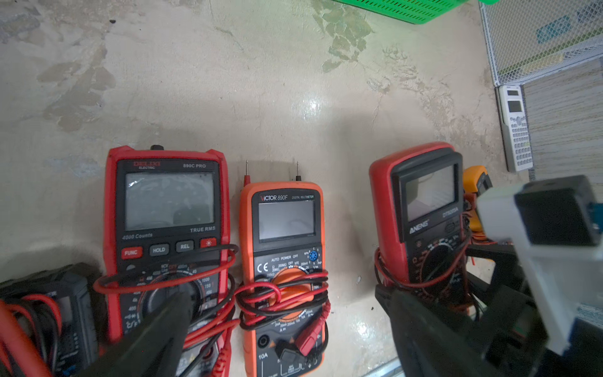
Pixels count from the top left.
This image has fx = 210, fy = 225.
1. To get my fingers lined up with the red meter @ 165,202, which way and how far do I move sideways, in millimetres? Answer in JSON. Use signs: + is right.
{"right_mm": -89}
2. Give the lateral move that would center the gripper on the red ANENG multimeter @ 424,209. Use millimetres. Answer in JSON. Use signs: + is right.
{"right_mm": 117}
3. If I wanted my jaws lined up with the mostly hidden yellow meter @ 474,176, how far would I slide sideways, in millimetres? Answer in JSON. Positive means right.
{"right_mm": 284}
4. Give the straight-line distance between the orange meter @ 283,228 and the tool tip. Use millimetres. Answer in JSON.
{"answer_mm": 93}
